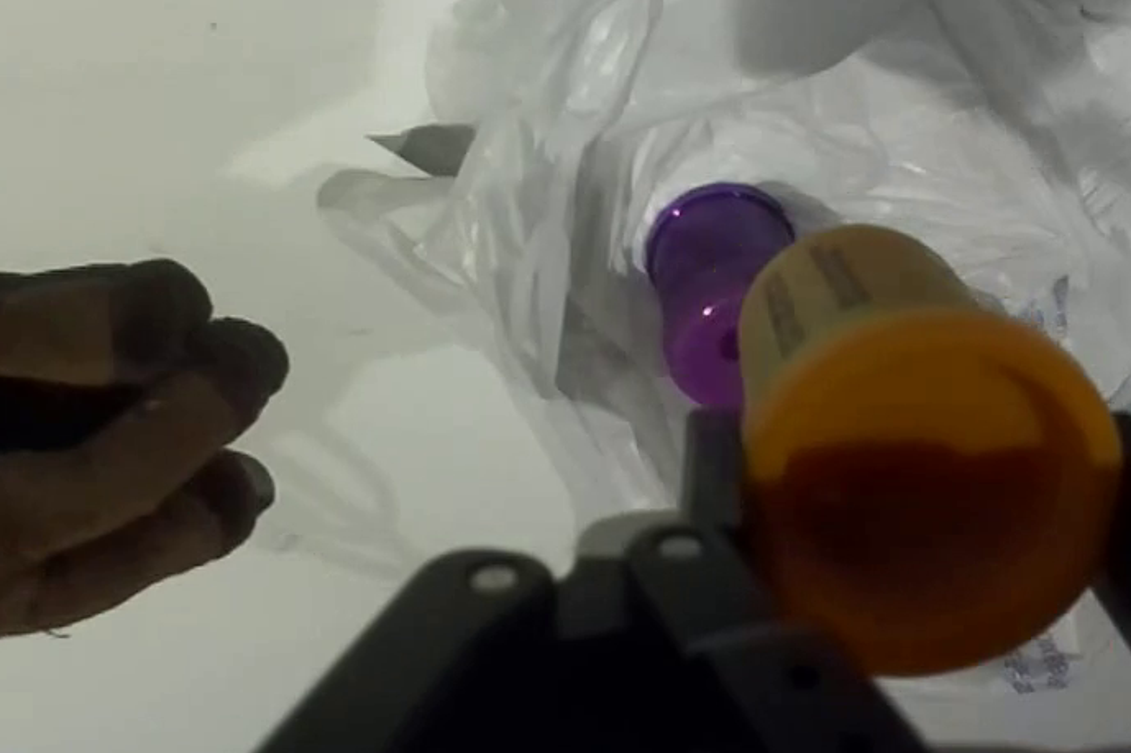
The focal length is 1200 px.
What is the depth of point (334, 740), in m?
0.095
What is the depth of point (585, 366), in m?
0.309
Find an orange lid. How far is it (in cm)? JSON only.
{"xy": [926, 432], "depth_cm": 15.0}
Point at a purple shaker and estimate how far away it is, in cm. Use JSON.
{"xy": [723, 232], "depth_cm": 34.2}
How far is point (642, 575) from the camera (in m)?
0.120
